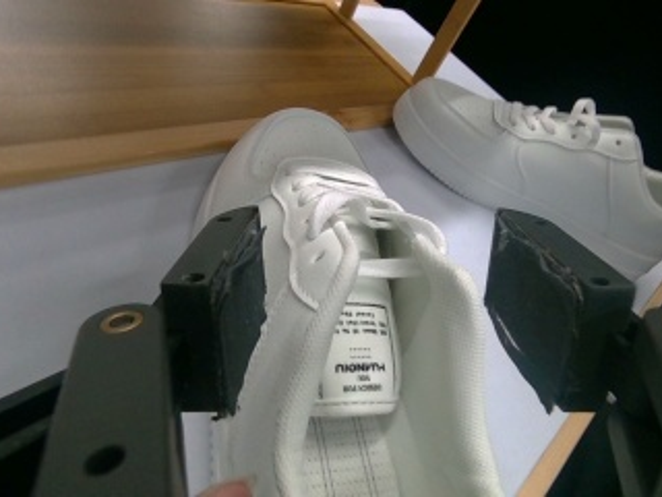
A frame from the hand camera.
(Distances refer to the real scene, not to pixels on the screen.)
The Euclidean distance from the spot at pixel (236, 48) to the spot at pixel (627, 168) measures 0.34 metres.
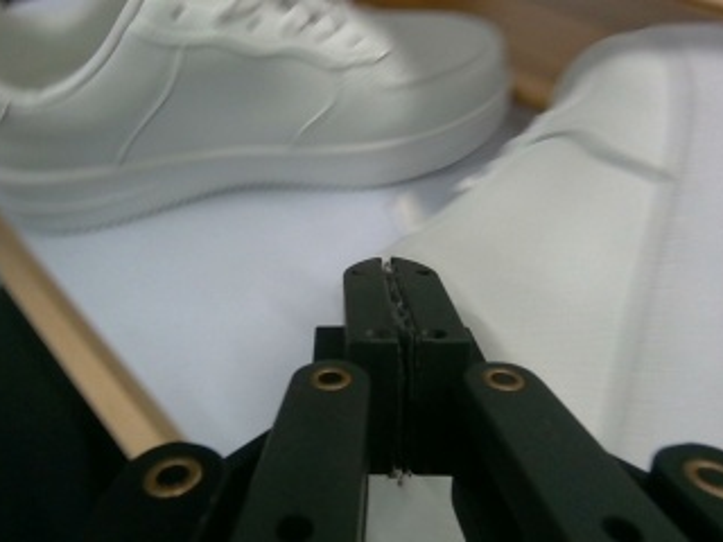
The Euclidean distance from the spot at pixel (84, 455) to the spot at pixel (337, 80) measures 0.20 metres.
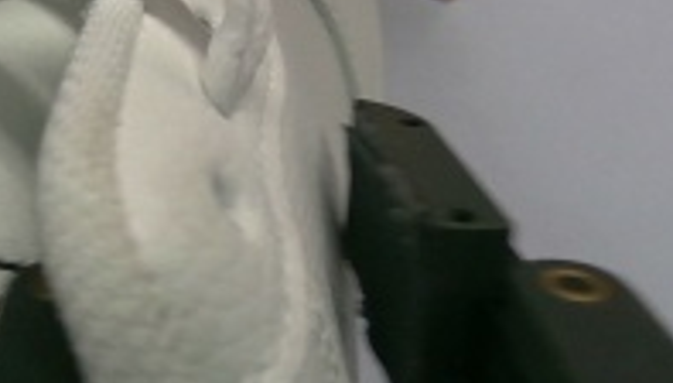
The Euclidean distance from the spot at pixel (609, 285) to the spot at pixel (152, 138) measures 0.05 metres.
